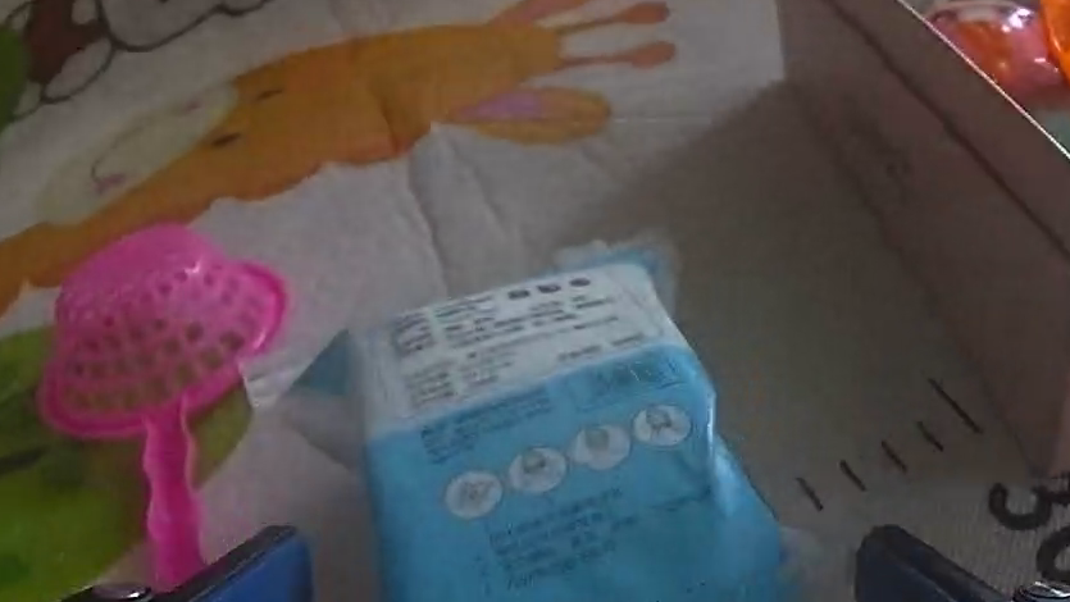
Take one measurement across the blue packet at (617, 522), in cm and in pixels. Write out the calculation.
Physical size ≈ 6.3 cm
Edges: (377, 533), (772, 516)
Size in pixels = sqrt((772 - 377)^2 + (533 - 516)^2) = 395 px
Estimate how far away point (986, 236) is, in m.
0.187
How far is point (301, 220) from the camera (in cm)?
31.7
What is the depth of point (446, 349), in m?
0.177
